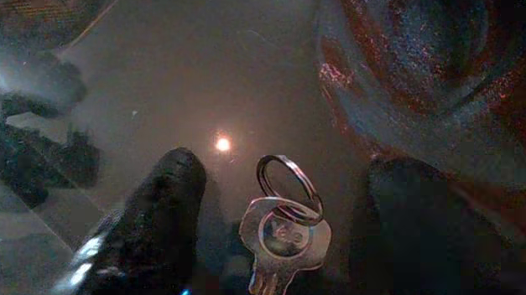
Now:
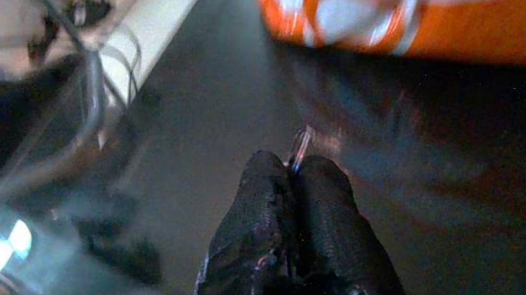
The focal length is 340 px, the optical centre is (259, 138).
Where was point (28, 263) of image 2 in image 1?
out of view
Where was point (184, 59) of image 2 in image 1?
out of view
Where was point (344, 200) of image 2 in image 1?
on the gripper
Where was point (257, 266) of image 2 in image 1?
on the gripper
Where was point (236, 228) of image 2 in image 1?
on the gripper
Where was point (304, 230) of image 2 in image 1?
on the gripper
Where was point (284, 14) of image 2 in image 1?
out of view
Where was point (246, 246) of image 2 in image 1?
on the gripper
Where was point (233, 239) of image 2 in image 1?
on the gripper
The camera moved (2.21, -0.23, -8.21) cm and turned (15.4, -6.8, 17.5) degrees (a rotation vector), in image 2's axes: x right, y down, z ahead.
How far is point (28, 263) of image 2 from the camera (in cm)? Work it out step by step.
In image 1: out of view, so can't triangulate
Depth ≈ 21.3 cm
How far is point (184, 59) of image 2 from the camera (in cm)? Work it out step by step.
In image 1: out of view, so can't triangulate
Depth ≈ 33.3 cm
